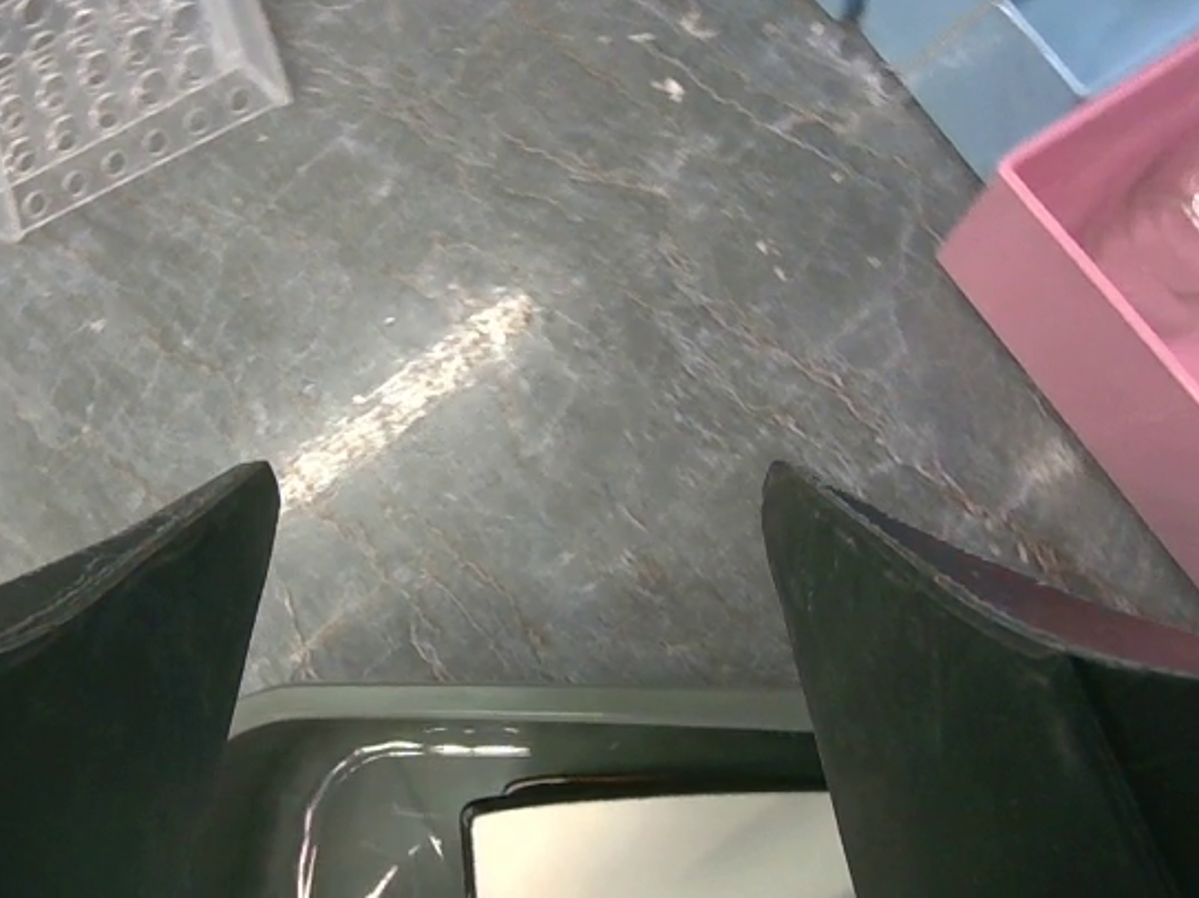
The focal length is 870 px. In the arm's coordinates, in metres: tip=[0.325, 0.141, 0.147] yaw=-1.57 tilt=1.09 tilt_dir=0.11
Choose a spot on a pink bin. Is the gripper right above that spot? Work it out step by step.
Pink bin: pixel (1162, 440)
Spot straight below the gripper: (604, 520)
Offset right in the picture ≈ 0.140 m
Offset up in the picture ≈ 0.015 m
Picture right, in the arm's axes = (cos(yaw), sin(yaw)) = (cos(-1.57), sin(-1.57)) = (0.001, -1.000)
Picture up, in the arm's axes = (-sin(yaw), cos(yaw)) = (1.000, 0.001)
Move = offset right × picture right + offset up × picture up = 0.140 × (0.001, -1.000) + 0.015 × (1.000, 0.001) = (0.015, -0.140) m
New position = tip + move = (0.325, 0.141) + (0.015, -0.140) = (0.340, 0.001) m
Length of the move = √(0.015² + (-0.140)²) = 0.141 m
Lined up (within 0.02 m)? 0.141 ≥ 0.02, so no
